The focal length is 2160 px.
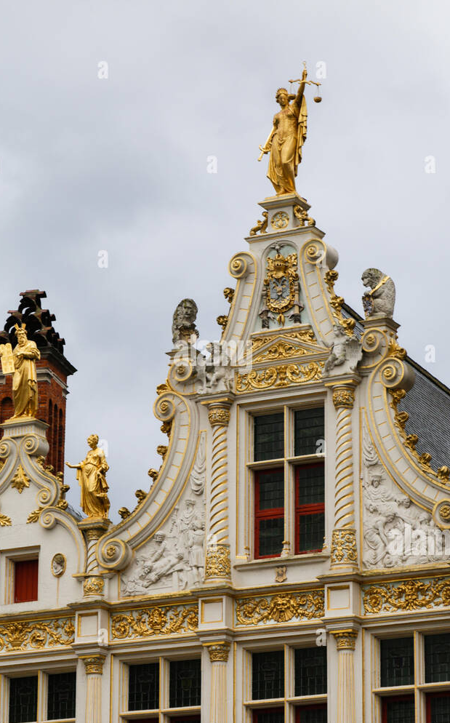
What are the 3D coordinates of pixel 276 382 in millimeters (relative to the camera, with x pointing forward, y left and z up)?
(38473, -921, -383)

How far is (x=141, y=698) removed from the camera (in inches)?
1513

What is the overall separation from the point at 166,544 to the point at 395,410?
16.3ft

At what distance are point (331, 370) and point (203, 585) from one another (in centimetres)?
436

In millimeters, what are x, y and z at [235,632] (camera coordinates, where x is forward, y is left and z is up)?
(37383, -177, -4702)

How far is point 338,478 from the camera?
37.3m

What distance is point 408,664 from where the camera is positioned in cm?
3621

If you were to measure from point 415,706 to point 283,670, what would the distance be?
262cm

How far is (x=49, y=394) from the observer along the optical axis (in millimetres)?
47349

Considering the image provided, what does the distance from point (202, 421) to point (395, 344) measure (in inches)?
157

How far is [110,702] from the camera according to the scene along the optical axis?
3835 cm

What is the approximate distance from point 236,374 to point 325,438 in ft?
7.26

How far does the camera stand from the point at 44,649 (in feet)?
129

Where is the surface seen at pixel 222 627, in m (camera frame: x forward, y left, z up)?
(37.20, 0.05, -4.59)

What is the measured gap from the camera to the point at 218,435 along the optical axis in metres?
38.7

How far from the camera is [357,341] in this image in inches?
1483

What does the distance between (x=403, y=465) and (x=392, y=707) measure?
4111 millimetres

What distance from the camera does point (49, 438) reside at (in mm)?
47930
